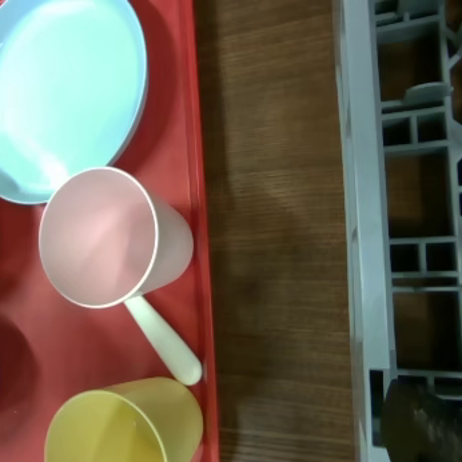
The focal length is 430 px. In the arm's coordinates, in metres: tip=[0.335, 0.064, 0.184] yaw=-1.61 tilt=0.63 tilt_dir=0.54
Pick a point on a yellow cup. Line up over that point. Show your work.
Yellow cup: at (123, 435)
Where the gripper would land: (290, 321)
Gap right in the picture ~ -0.108 m
Gap up in the picture ~ -0.079 m
Picture right, in the arm's axes = (cos(yaw), sin(yaw)) = (cos(-1.61), sin(-1.61)) = (-0.039, -0.999)
Picture up, in the arm's axes = (-sin(yaw), cos(yaw)) = (0.999, -0.039)
Move = gap right * picture right + gap up * picture up = -0.108 * (-0.039, -0.999) + (-0.079) * (0.999, -0.039) = (-0.075, 0.111) m
Target = tip + move = (0.335, 0.064) + (-0.075, 0.111) = (0.260, 0.175) m
Length of the move = sqrt((-0.075)**2 + 0.111**2) = 0.134 m
Lined up already (within 0.02 m)? 0.134 >= 0.02, so no
